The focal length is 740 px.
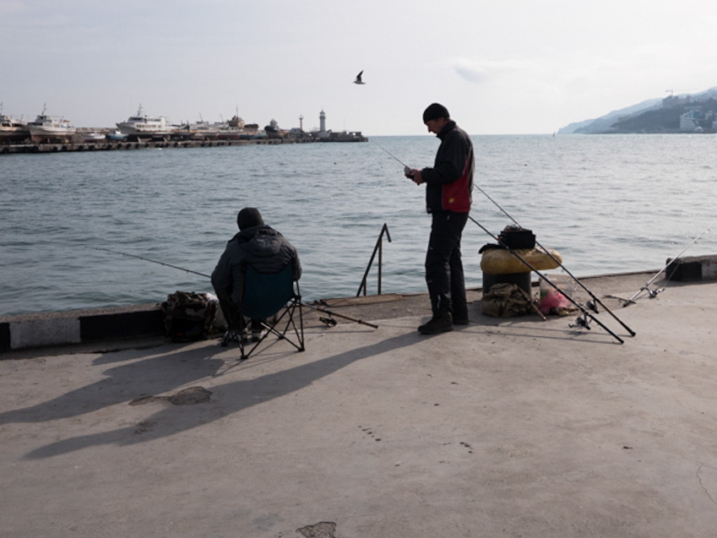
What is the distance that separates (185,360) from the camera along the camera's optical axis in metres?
5.52

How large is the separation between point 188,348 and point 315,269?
10.2m

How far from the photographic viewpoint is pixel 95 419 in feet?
14.3

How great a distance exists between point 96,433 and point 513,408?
2.33 meters

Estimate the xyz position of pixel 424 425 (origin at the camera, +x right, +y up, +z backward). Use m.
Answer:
(0.37, -0.86, -4.07)

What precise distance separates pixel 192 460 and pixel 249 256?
1.98 metres

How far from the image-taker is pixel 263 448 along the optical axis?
12.6ft

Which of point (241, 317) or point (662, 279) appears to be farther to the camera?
point (662, 279)

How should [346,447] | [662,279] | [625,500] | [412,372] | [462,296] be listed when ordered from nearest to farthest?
[625,500]
[346,447]
[412,372]
[462,296]
[662,279]

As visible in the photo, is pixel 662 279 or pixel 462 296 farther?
pixel 662 279

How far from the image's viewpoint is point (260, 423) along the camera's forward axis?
166 inches

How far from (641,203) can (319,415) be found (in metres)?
27.9

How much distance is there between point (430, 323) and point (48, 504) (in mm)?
3395

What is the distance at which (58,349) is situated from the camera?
5.91 metres

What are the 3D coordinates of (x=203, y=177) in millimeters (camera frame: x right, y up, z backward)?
(-10679, 6307, -51553)

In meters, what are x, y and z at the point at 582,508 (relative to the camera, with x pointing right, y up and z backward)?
(0.94, -1.01, -3.06)

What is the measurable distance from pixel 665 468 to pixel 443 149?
3.34 meters

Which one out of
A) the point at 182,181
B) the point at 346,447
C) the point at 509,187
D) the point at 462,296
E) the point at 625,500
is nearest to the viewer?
the point at 625,500

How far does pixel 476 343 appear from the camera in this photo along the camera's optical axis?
573cm

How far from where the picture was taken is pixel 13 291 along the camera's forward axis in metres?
14.7

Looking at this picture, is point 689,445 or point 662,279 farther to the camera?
point 662,279

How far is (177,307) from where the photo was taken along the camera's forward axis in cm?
600

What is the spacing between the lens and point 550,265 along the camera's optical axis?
6.95 m
